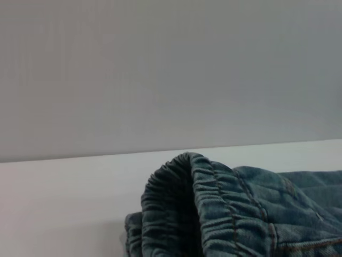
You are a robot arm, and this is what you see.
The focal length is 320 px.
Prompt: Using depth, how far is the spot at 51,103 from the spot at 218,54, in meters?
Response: 0.194 m.

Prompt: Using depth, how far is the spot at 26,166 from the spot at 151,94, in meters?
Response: 0.165 m.

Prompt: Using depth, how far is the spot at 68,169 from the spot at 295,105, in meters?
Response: 0.319 m.

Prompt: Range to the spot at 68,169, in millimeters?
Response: 381 mm.

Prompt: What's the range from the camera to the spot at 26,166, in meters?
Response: 0.375 m.

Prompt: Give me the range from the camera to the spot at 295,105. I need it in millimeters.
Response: 466 mm.

